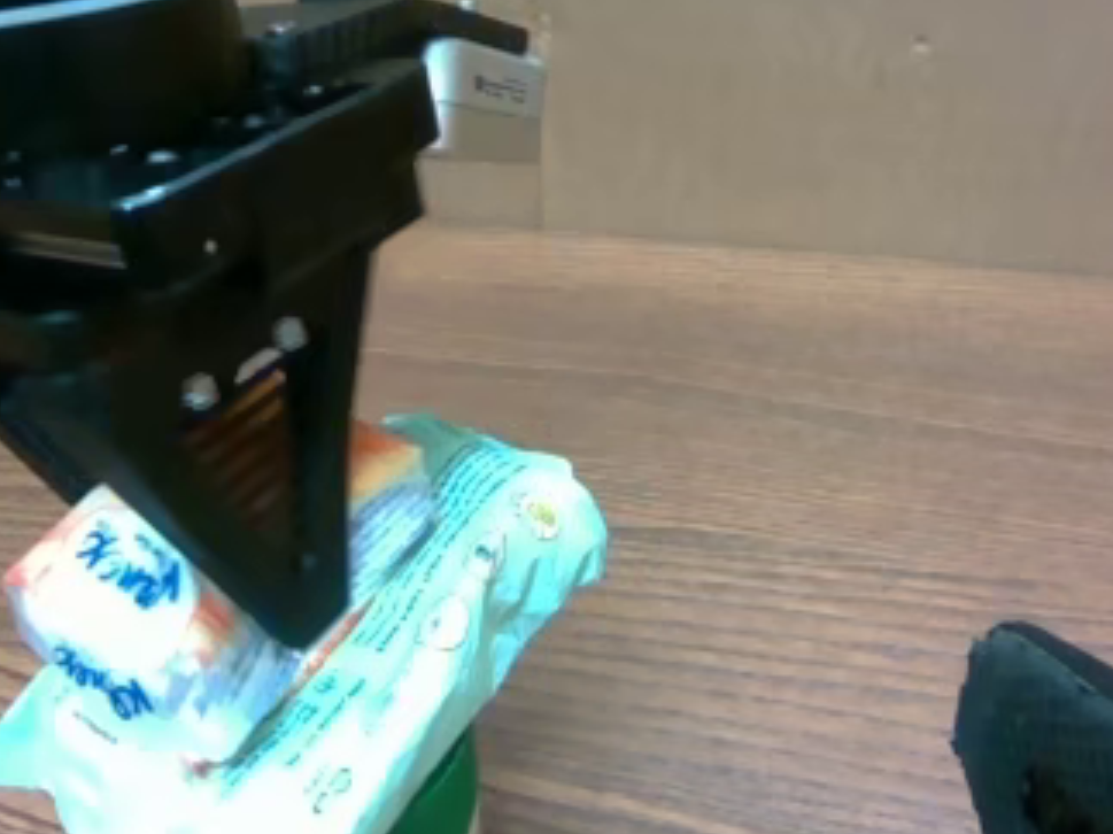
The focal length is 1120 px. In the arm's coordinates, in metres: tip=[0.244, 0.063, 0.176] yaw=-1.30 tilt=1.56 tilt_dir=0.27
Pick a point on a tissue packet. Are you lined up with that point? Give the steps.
Tissue packet: pixel (277, 818)
Spot straight below the gripper: below the image
Gap right in the image ≈ -0.028 m
Gap up in the image ≈ 0.051 m
Image right, in the arm's axes = (cos(yaw), sin(yaw)) = (cos(-1.30), sin(-1.30)) = (0.267, -0.964)
Image up, in the arm's axes = (-sin(yaw), cos(yaw)) = (0.964, 0.267)
Move = gap right · image right + gap up · image up = -0.028 · (0.267, -0.964) + 0.051 · (0.964, 0.267) = (0.042, 0.041) m
Target = tip + move = (0.244, 0.063) + (0.042, 0.041) = (0.286, 0.104) m
Distance to move = √(0.042² + 0.041²) = 0.059 m
Lined up (within 0.02 m)? 0.059 ≥ 0.02, so no
